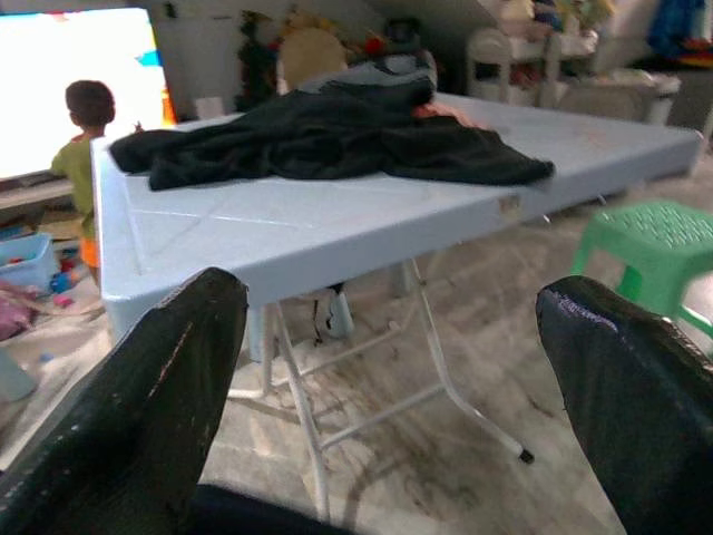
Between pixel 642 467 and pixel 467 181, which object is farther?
pixel 467 181

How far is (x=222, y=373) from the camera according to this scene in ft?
0.273

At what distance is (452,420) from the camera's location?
1.067 metres

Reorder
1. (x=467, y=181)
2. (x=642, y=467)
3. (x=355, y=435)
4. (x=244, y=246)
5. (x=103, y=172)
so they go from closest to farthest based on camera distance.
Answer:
(x=642, y=467), (x=244, y=246), (x=467, y=181), (x=103, y=172), (x=355, y=435)

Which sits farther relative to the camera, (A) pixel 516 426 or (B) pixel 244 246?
(A) pixel 516 426

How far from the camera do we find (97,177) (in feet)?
1.934

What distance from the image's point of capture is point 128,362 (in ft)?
0.209

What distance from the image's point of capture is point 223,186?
521 millimetres

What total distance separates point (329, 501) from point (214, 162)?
2.380ft

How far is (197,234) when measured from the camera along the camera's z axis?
1.340ft

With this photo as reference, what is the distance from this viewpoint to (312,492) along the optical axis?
3.085 ft

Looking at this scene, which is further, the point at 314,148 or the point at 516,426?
the point at 516,426

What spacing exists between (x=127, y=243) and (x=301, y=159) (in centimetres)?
21.3

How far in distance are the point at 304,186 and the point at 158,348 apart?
0.446 metres

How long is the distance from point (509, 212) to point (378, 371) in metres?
0.869

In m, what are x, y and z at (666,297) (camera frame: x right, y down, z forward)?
(0.626, 0.068, 0.910)

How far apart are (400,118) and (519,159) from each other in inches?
6.58

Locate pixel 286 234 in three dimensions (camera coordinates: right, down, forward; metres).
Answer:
(-0.060, -0.024, 0.379)

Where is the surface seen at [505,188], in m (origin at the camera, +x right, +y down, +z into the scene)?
(0.146, -0.074, 0.446)

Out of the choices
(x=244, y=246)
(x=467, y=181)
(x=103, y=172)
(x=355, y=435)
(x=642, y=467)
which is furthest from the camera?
(x=355, y=435)

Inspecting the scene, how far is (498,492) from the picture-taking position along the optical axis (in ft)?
2.985

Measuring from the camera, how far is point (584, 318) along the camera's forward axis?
0.083 m

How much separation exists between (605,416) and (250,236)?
35.4 cm
